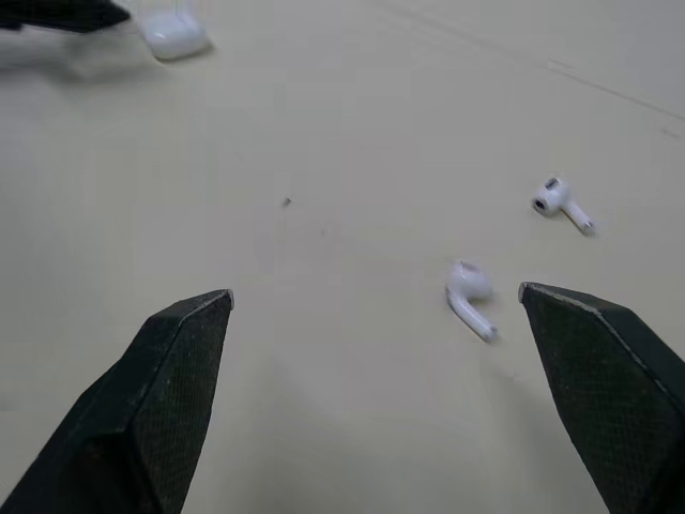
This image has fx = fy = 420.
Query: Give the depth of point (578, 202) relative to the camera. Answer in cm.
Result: 19.8 cm.
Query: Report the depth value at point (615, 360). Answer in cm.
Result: 6.8 cm.
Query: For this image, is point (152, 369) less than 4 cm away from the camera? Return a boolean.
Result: False
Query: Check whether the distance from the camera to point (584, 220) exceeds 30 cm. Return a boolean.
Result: False
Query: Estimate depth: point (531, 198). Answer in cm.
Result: 20.0 cm.
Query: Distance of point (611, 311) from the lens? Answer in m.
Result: 0.075 m.
